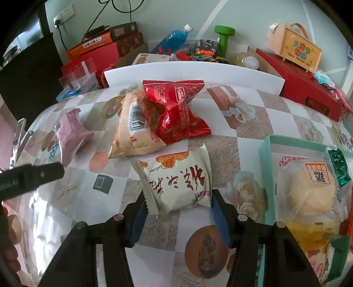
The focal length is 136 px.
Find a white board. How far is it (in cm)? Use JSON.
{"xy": [191, 70], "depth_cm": 22.4}
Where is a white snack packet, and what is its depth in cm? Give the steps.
Position in the image: (176, 178)
Edges: (143, 190), (211, 175)
Apparent size = √((211 - 143)² + (190 - 175)²) = 70 px
Actual size ≈ 6.1 cm
Depth = focal length · actual size / apparent size = 136 · 6.1 / 70 = 11.9 cm
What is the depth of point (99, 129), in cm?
18.0
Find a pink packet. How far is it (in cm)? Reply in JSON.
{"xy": [68, 134], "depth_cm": 13.9}
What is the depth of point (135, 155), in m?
0.152
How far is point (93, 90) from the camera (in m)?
0.351
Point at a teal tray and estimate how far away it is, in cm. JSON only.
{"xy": [265, 154], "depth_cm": 12.5}
